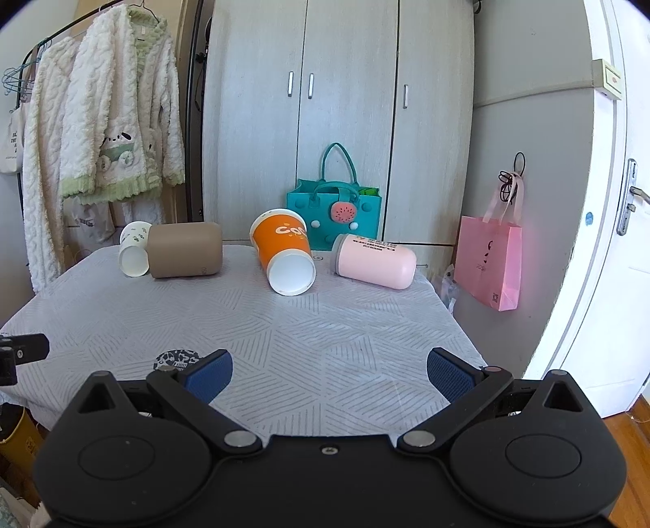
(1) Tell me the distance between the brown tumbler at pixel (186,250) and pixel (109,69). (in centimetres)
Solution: approximately 64.8 centimetres
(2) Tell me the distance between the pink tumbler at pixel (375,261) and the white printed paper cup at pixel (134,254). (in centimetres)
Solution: approximately 34.2 centimetres
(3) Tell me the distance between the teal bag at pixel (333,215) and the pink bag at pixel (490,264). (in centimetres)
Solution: approximately 51.5 centimetres
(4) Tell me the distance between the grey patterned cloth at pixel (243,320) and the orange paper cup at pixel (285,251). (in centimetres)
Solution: approximately 9.7 centimetres
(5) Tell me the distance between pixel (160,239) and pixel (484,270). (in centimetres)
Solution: approximately 90.3 centimetres
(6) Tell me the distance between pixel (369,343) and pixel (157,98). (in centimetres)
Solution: approximately 99.6 centimetres
